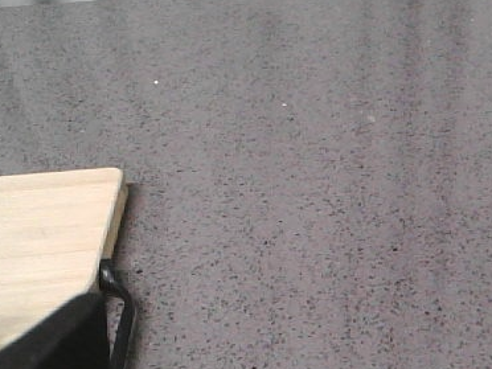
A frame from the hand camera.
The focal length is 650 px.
1. How far in the gripper's pointing direction does the wooden cutting board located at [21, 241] lie beyond the fingertips? No need to be exact. Tell me briefly.
Estimated 235 mm.
2. Where does the wooden cutting board sit, left or right, with respect to the gripper? Tell me briefly.
Going by the photo, left.
